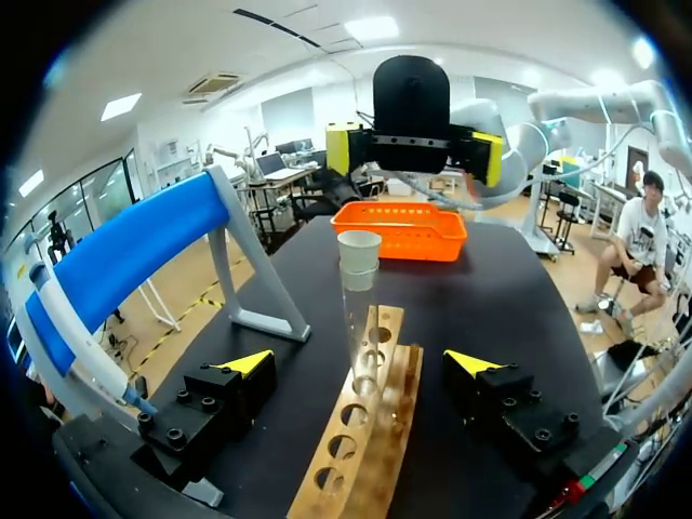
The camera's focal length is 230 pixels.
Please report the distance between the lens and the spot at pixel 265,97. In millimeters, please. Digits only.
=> 4234
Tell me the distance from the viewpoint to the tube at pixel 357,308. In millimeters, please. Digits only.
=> 124
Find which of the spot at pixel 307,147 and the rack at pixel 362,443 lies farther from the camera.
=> spot at pixel 307,147
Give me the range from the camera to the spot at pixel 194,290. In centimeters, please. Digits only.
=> 187.0
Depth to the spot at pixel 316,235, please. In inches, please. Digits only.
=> 25.8
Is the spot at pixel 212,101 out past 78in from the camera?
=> Yes.
